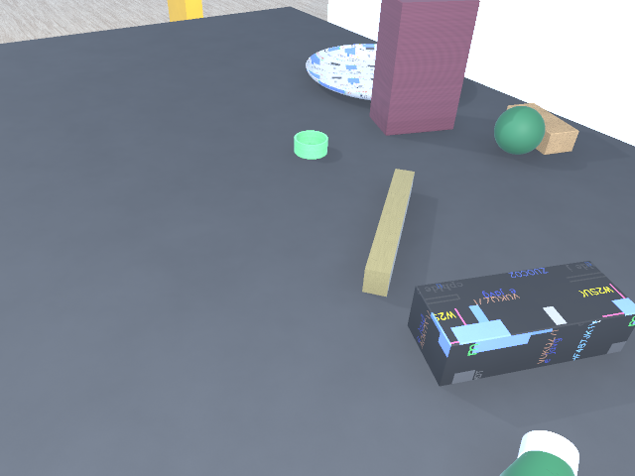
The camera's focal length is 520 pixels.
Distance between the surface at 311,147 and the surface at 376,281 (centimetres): 23 cm
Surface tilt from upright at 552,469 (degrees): 66 deg
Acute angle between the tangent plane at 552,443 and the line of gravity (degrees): 82 deg
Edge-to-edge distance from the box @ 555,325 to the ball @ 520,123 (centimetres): 23 cm
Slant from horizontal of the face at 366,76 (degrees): 0 deg
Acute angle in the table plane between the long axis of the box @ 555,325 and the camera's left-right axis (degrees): 14 deg
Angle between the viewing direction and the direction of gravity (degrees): 53 deg
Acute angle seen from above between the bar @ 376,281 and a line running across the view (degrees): 75 deg
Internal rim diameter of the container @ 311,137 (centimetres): 4 cm
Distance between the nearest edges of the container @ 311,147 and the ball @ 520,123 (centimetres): 20 cm
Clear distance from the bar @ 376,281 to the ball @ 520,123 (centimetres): 14 cm
